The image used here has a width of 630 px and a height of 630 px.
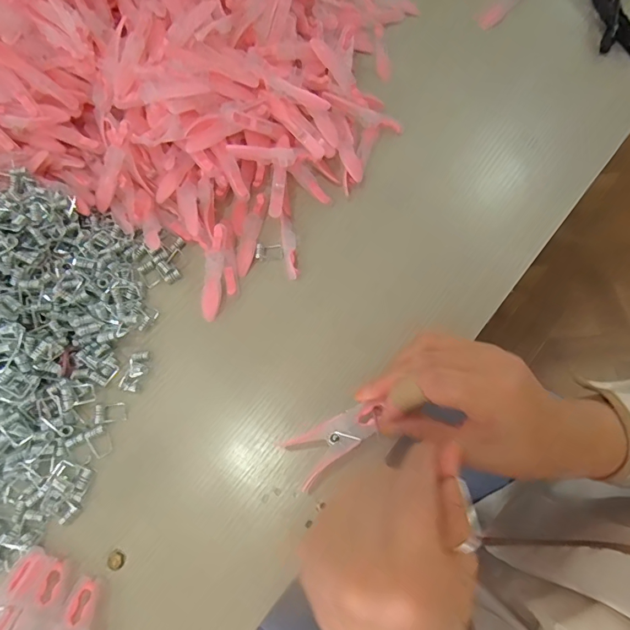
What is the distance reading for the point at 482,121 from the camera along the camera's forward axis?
540mm

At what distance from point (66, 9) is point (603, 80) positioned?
504 millimetres

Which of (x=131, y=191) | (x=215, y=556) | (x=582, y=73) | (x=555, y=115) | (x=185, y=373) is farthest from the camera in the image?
(x=555, y=115)

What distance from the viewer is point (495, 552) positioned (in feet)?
1.023

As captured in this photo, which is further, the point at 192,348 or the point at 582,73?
the point at 582,73

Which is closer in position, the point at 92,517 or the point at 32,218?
the point at 92,517

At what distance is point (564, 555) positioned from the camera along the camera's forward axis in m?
0.252

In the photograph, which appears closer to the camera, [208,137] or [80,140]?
[208,137]

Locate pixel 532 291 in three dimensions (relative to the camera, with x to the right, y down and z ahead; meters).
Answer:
(0.592, -0.064, 1.135)

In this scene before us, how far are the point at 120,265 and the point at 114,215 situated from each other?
0.049m

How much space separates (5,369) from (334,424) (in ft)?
0.759

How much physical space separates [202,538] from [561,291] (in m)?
1.135

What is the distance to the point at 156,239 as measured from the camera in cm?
34.3

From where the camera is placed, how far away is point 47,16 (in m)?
0.360

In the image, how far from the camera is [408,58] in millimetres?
546

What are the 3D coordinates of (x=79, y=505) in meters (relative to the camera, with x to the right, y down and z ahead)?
(-0.161, 0.130, 0.285)

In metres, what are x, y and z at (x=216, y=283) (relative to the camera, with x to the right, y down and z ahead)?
(-0.080, -0.026, 0.338)

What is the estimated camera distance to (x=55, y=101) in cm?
37.6

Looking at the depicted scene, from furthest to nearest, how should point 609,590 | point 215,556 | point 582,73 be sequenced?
point 582,73 > point 215,556 > point 609,590

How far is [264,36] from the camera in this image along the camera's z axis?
1.269 feet

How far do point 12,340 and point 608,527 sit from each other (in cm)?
41.5

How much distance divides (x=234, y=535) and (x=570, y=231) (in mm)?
1106

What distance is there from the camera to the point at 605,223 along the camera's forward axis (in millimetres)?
1022
